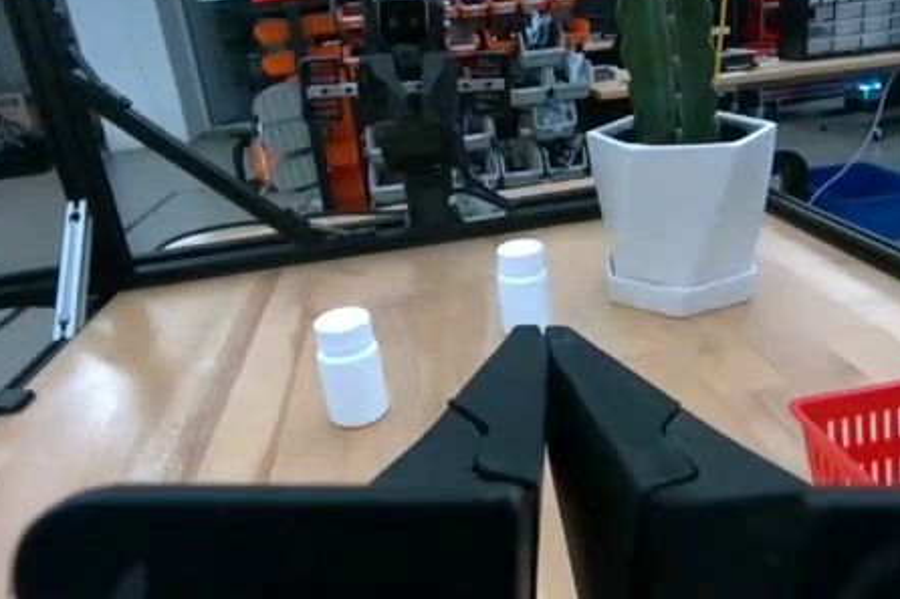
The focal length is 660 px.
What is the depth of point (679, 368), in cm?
44.7
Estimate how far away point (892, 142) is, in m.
3.409
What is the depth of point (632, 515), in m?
0.061
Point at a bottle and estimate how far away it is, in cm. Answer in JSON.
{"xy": [348, 357], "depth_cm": 41.1}
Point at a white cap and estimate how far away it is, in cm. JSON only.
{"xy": [519, 255], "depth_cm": 49.8}
